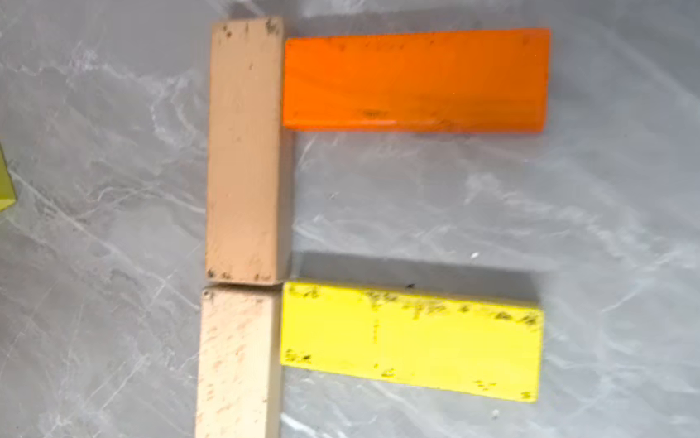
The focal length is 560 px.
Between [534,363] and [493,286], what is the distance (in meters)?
0.030

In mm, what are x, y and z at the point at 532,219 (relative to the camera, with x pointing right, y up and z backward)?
(63, -1, -192)

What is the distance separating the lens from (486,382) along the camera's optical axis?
0.588 ft

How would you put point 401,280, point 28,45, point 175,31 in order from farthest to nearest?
point 28,45 → point 175,31 → point 401,280

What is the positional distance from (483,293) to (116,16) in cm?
18.5

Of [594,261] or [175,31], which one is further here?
[175,31]

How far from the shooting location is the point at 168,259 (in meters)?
0.234

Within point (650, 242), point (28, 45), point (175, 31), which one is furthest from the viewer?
point (28, 45)

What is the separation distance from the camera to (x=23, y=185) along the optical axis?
0.257m

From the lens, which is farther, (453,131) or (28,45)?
(28,45)

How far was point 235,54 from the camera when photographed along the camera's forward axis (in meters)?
0.210

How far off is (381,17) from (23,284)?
0.193 m

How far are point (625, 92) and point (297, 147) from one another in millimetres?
116

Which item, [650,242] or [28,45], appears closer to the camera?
[650,242]

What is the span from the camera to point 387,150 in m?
0.207

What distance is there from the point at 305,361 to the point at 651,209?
12.6cm

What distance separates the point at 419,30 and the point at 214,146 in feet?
0.279

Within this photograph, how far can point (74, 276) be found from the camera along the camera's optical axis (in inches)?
9.78

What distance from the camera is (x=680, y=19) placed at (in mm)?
180

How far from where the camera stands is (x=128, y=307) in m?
0.239

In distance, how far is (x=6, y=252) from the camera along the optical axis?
0.854ft

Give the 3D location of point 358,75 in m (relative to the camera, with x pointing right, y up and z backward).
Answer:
(0.003, 0.045, -0.196)

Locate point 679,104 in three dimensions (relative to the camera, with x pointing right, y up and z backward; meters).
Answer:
(0.106, 0.034, -0.179)
